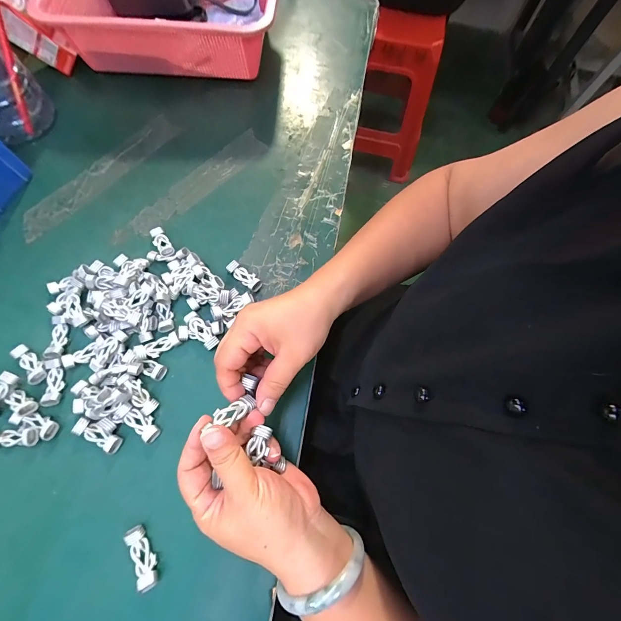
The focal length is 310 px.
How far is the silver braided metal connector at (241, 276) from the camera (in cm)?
33.9
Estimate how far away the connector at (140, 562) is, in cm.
24.8
